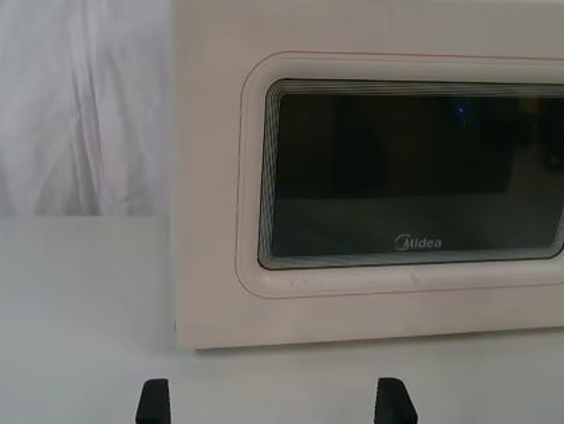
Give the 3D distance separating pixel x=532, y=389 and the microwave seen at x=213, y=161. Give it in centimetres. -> 26.7 centimetres
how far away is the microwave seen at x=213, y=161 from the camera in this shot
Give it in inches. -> 12.3 inches
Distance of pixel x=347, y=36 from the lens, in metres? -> 0.303 metres
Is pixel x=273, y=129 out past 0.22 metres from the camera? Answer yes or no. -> Yes
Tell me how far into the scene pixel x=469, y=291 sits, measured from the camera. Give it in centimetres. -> 39.5 centimetres
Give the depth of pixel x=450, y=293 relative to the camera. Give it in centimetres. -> 39.2 centimetres
